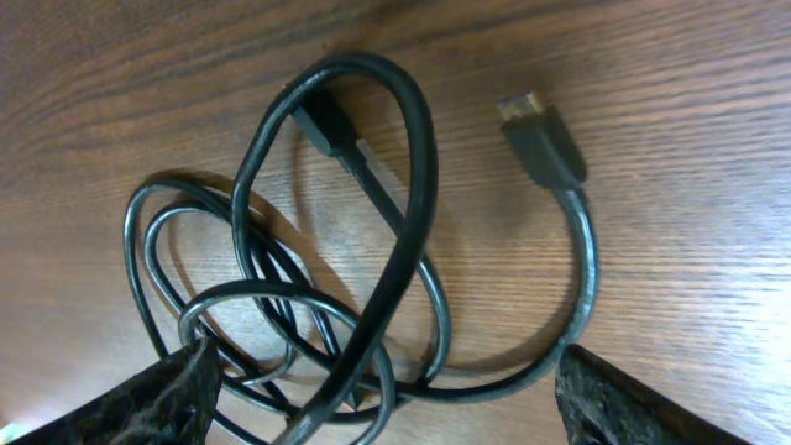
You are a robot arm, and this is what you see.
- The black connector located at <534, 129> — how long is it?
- 0.027 meters
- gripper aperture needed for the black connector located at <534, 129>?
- 0.013 meters
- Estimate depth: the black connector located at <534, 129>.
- 0.096 meters
